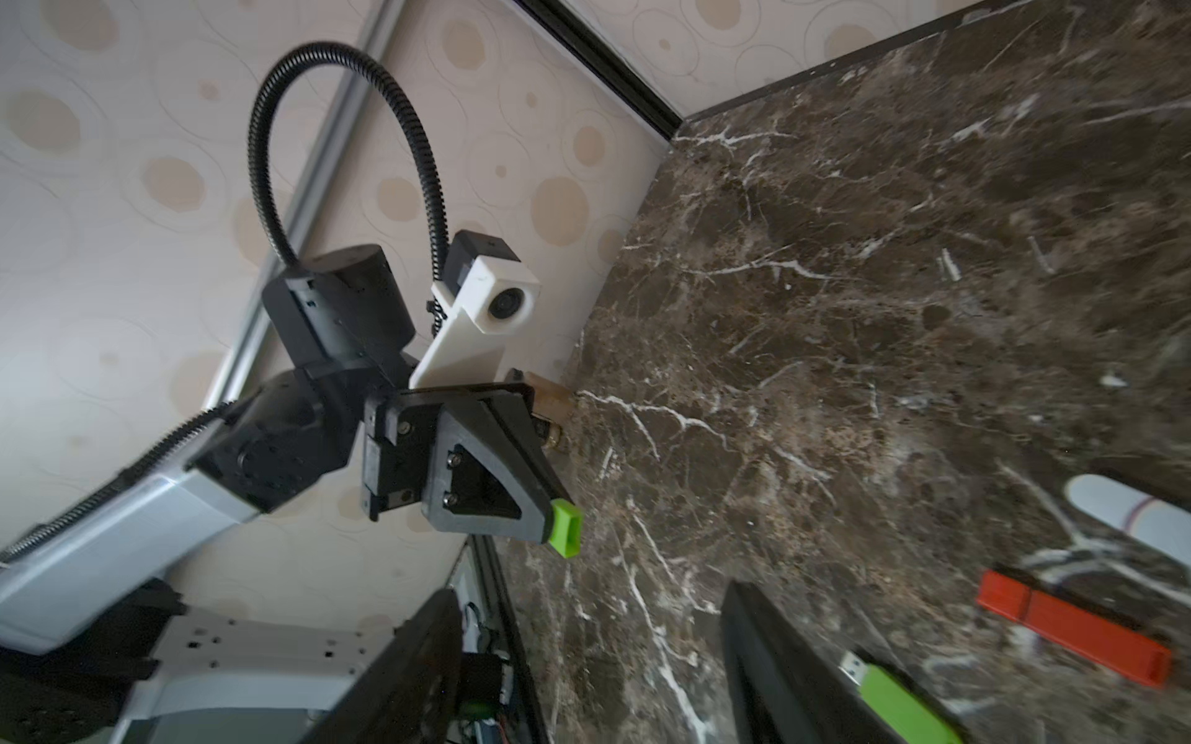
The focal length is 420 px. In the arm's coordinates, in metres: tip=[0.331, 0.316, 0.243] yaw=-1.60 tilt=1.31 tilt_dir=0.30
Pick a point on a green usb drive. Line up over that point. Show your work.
Green usb drive: at (912, 719)
Spot straight below the gripper: (957, 683)
Error right in the picture: about -0.024 m
Error up in the picture: about -0.013 m
Picture right, in the arm's axes = (cos(yaw), sin(yaw)) = (cos(-1.60), sin(-1.60)) = (-0.029, -1.000)
Picture up, in the arm's axes = (-sin(yaw), cos(yaw)) = (1.000, -0.029)
Move = error right * picture right + error up * picture up = -0.024 * (-0.029, -1.000) + (-0.013) * (1.000, -0.029) = (-0.012, 0.024) m
Goal = tip + move = (0.331, 0.316) + (-0.012, 0.024) = (0.319, 0.340) m
Distance to move = sqrt((-0.012)^2 + 0.024^2) = 0.027 m
Lined up to begin with (within 0.02 m)? 0.027 >= 0.02, so no
